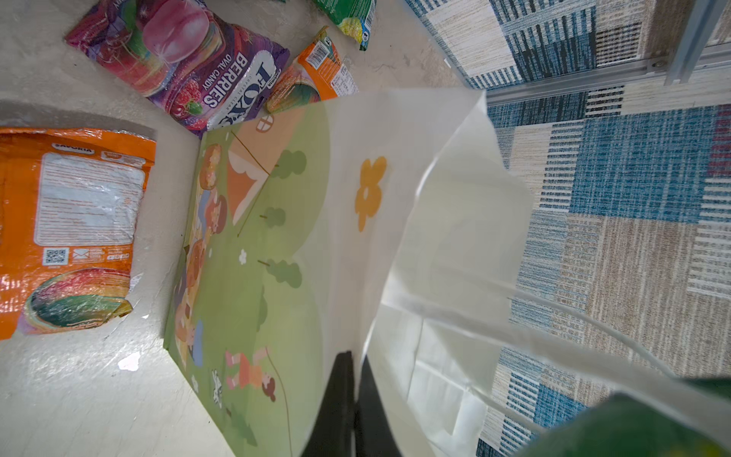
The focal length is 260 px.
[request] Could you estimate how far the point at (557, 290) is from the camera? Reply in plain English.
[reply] Estimated at 624 millimetres.
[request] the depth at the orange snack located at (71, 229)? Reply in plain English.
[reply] Depth: 188 millimetres.
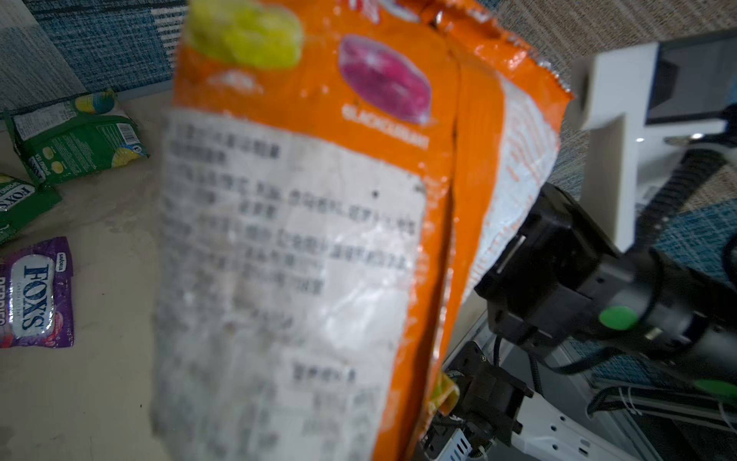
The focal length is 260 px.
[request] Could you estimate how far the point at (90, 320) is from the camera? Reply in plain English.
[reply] Estimated at 355 millimetres.
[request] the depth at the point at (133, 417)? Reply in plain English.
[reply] Depth: 337 millimetres.
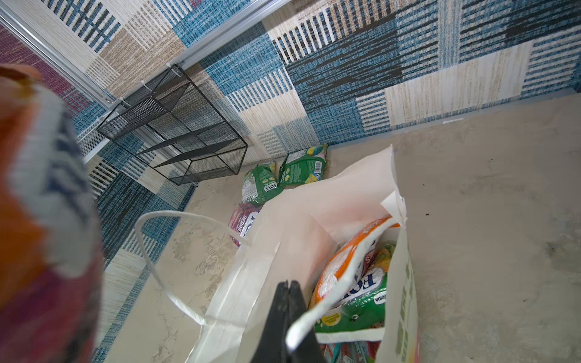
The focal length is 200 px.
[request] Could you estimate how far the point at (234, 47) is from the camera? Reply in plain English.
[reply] Estimated at 510 millimetres.
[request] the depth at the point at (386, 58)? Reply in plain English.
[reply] Depth: 459 millimetres.
